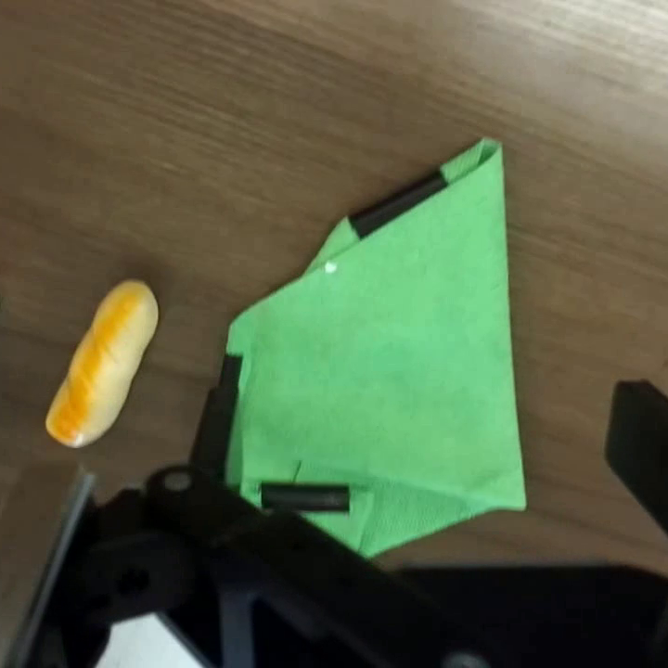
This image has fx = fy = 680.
Prompt: 2.2 inches: is the toy bread roll @ [102, 365] wider than that?
A. No B. Yes
Response: A. No

